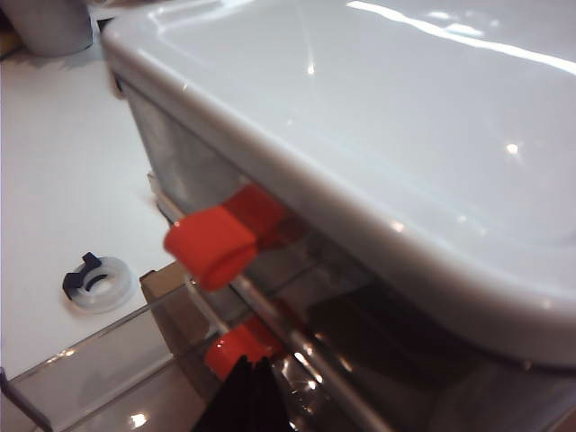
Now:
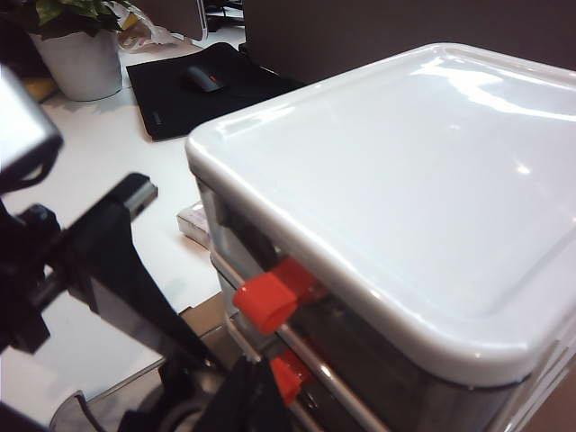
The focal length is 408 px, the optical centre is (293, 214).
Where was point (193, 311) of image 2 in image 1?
[156, 275]
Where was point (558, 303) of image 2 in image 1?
out of view
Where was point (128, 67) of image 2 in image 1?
[99, 21]
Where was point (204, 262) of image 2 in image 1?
hidden
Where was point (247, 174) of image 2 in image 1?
[186, 64]
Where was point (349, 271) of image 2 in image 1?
[328, 180]
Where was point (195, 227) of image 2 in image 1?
hidden
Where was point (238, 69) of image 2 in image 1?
hidden
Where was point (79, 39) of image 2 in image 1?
out of view
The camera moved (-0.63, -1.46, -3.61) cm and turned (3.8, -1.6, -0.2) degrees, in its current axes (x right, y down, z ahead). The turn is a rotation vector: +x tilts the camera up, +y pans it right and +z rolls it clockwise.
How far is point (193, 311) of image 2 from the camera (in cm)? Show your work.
Match in image 1: (156, 275)
Lens distortion: small
Without the rotation = (156, 275) rotated by (-3.8, 1.6, 0.2) degrees = (167, 302)
Shift in x = 167 - 193 = -26 px
Pixels from centre = 167 - 293 = -126 px
Depth = (focal length * move right - pixels from centre * move ahead) / shift = (408 * (-0.63) - (-126) * (-3.61)) / (-26) = (-257.04 - 454.86) / (-26) = -711.9 / (-26) = 27.4 cm
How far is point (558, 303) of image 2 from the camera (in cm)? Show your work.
Match in image 1: out of view, so can't triangulate
Estimated depth ≈ 8.7 cm
